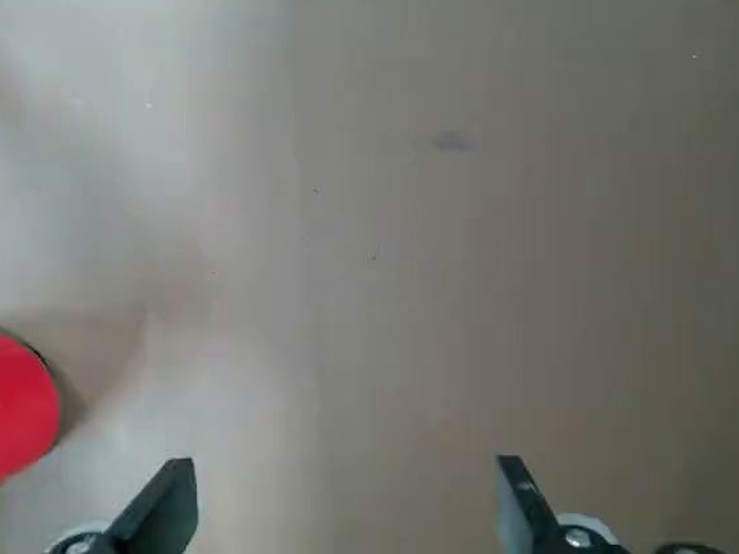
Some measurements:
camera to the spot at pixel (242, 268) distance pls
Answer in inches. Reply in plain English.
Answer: I'd say 23.7 inches.
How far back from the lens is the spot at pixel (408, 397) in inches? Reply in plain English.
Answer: I'd say 23.9 inches.
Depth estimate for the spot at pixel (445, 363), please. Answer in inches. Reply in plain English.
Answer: Roughly 23.6 inches.
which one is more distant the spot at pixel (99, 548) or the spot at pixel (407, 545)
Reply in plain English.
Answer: The spot at pixel (407, 545).
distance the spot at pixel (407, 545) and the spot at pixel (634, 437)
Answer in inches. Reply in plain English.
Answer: The distance is about 12.0 inches.
